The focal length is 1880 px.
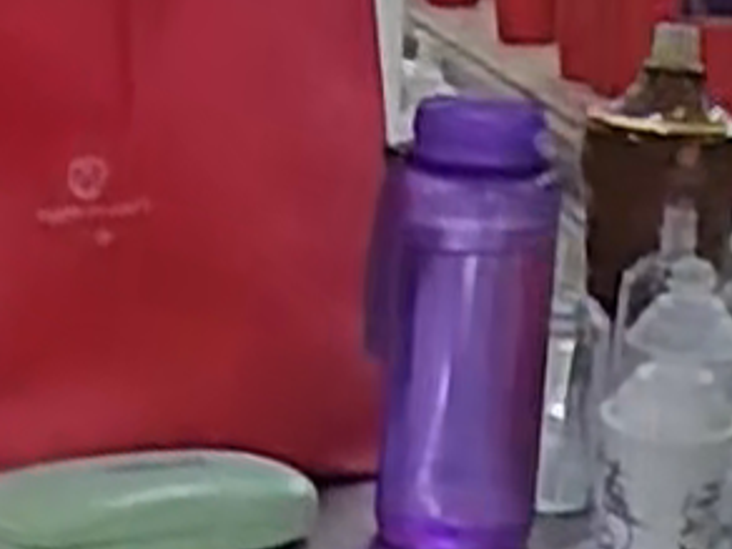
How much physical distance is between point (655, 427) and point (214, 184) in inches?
8.45

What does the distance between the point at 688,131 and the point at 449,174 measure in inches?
8.93

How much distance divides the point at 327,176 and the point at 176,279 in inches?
3.07

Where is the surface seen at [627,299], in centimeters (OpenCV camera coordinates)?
(12.5, 1.2, 89.8)

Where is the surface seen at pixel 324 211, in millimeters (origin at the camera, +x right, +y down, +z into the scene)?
(-18, -27, 805)

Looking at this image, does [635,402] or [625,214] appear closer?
[635,402]

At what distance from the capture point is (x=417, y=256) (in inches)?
30.87

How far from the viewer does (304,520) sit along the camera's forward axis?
2.611 ft

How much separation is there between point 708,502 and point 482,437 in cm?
13.6

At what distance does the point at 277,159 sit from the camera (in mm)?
799

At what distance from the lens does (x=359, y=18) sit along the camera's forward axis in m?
0.85

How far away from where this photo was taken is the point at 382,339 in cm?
82.7

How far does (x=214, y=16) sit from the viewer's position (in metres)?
0.80

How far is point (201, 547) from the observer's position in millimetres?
756

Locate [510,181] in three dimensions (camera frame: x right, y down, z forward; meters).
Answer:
(0.057, -0.037, 0.741)

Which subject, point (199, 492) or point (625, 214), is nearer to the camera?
point (199, 492)

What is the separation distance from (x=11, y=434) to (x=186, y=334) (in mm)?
86

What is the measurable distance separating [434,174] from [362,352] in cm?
10.0

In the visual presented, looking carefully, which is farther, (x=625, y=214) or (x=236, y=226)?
(x=625, y=214)

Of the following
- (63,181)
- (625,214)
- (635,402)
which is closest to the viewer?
(635,402)

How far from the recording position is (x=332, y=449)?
2.751 feet

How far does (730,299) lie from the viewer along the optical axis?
0.88 metres

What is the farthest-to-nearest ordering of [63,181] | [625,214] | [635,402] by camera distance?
[625,214]
[63,181]
[635,402]
